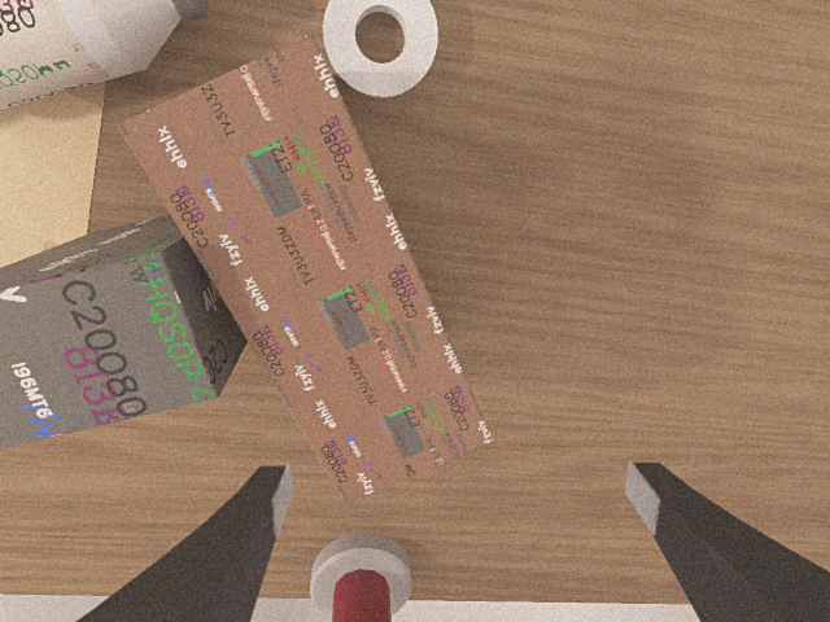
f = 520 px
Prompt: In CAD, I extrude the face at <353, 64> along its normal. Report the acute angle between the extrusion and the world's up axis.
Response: ~0°

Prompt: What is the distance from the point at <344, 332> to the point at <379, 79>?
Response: ~180 mm

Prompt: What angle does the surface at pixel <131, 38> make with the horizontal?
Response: ~55°

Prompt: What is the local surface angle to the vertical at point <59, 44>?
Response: ~59°

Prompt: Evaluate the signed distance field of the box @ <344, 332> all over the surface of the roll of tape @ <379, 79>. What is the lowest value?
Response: ~3 mm

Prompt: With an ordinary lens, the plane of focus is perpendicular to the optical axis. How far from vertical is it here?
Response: ~70°

